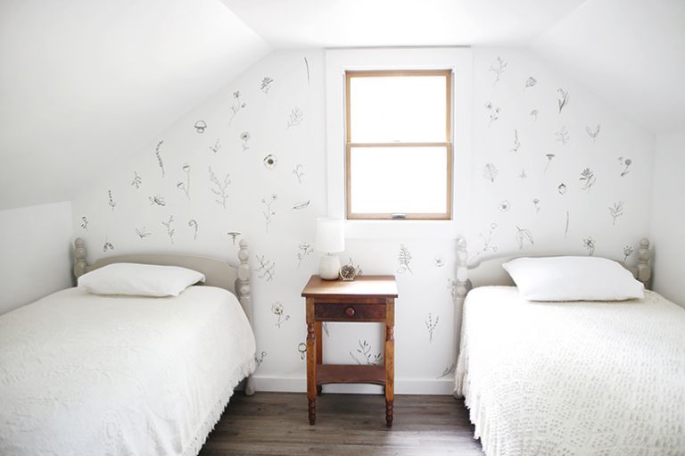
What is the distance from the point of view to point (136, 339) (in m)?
2.04

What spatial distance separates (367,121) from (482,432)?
6.20 ft

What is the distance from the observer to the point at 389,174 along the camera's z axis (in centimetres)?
306

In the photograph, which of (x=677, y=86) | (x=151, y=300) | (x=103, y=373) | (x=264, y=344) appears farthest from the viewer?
(x=264, y=344)

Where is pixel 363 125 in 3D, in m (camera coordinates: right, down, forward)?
(0.13, -0.65, 3.03)

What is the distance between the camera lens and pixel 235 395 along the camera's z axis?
303cm

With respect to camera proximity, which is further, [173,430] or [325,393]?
[325,393]

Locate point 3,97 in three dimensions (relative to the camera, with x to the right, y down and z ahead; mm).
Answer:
(-1293, -496, 1807)

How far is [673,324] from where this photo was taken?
2178mm

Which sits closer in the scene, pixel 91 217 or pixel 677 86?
pixel 677 86

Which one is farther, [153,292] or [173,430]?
[153,292]

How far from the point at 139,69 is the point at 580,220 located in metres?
2.60

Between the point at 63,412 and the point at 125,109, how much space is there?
1.59 metres

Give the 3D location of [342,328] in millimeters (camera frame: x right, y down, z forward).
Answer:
(-3, 648, 3051)

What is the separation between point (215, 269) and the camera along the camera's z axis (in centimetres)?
302

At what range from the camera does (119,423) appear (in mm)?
1562

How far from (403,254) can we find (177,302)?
137 cm

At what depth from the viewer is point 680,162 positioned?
260cm

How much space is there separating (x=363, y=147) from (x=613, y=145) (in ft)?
4.93

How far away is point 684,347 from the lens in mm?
1911

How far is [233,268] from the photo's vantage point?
3018mm

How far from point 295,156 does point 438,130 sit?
36.1 inches

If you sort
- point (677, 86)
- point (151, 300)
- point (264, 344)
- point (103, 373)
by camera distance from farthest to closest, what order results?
point (264, 344)
point (151, 300)
point (677, 86)
point (103, 373)
